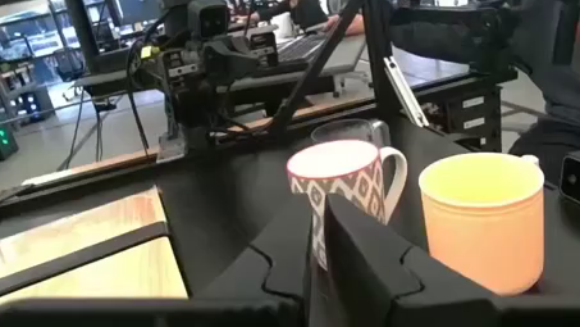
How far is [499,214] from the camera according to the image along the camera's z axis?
288 mm

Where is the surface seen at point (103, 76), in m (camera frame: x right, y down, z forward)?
(-0.536, -0.250, 1.159)

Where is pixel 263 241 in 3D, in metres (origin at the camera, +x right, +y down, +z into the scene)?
(-0.005, 0.014, 0.077)

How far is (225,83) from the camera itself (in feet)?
1.858

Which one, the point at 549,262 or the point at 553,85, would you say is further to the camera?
the point at 553,85

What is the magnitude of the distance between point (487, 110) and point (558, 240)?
21.12 inches

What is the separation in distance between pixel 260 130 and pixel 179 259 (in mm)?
370

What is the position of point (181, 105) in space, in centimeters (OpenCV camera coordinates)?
(-19.1, -10.1, 71.8)

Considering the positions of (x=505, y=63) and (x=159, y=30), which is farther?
(x=505, y=63)

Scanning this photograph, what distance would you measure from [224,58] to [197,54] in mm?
46

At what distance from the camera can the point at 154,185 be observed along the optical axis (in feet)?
2.285

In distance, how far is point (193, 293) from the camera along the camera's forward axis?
41.3 cm

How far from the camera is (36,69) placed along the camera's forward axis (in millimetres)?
5258

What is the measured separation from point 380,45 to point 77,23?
89.0cm

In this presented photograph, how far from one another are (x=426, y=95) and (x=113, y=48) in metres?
0.902

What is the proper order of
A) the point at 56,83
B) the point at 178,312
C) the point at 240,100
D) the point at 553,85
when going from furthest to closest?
the point at 56,83
the point at 240,100
the point at 553,85
the point at 178,312

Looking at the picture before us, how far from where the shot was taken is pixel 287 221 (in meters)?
0.087

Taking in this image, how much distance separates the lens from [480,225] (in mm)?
294

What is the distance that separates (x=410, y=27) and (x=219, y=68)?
561mm

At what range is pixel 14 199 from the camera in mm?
726

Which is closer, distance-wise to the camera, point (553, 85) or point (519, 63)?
point (553, 85)

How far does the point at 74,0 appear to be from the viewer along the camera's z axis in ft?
3.735

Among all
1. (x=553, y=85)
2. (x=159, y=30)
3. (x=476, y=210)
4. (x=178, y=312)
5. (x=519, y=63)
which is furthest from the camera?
(x=519, y=63)
